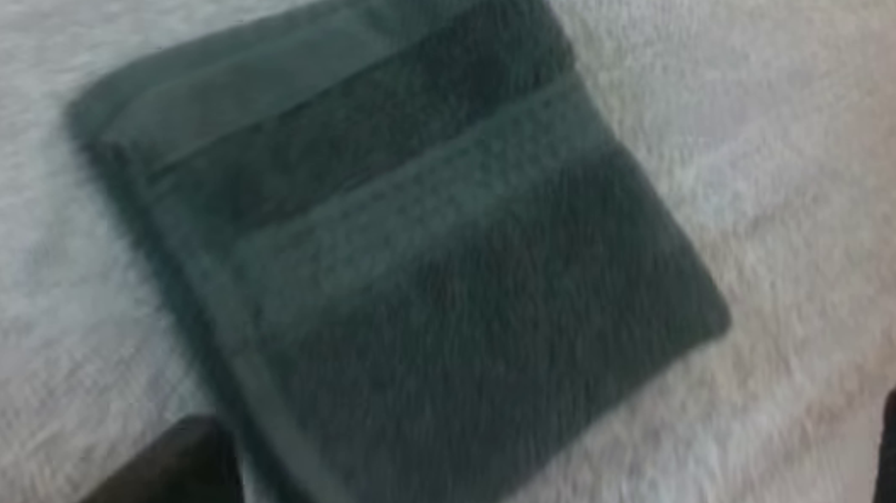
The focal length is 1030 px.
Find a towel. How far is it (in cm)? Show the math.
Location: (403, 238)
Edges: (279, 16), (539, 470)
Span in the image = sqrt((539 - 279)**2 + (470 - 16)**2) = 523 px
Actual span ~ 14.4 cm
Distance = focal length * actual span / span in the image = 1030 * 14.4 / 523 = 28.4 cm
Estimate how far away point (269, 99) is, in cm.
27.5
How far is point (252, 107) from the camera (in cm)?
27.2
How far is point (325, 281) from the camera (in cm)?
26.6
